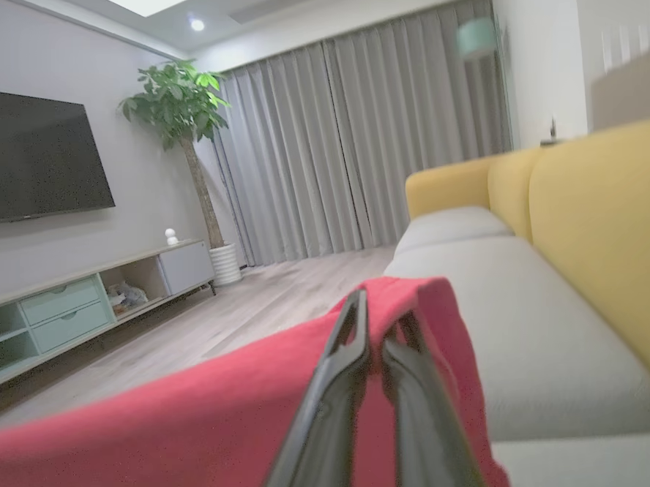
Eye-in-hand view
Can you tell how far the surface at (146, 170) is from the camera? approximately 3.184 meters
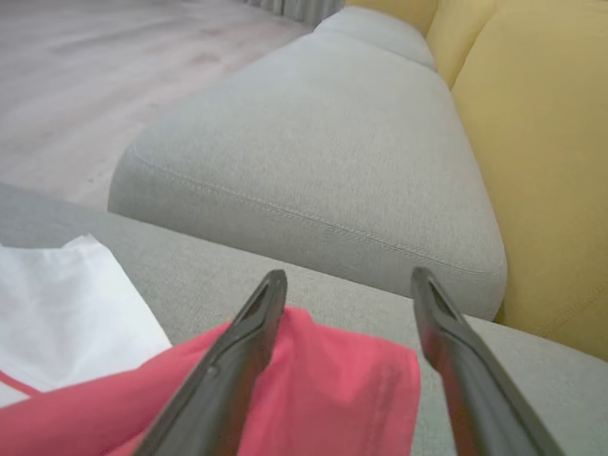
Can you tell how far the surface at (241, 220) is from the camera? approximately 0.385 meters
